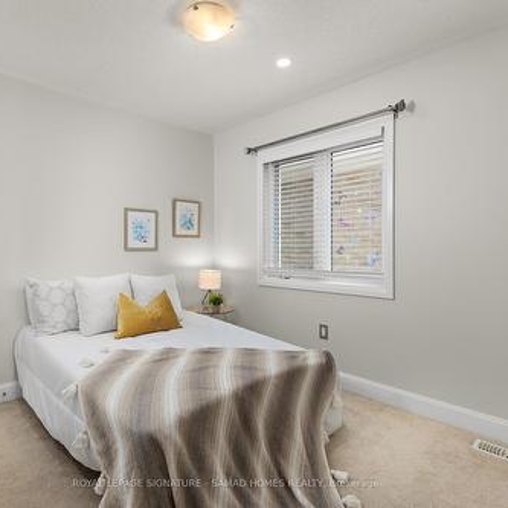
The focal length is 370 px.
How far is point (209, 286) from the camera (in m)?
3.76
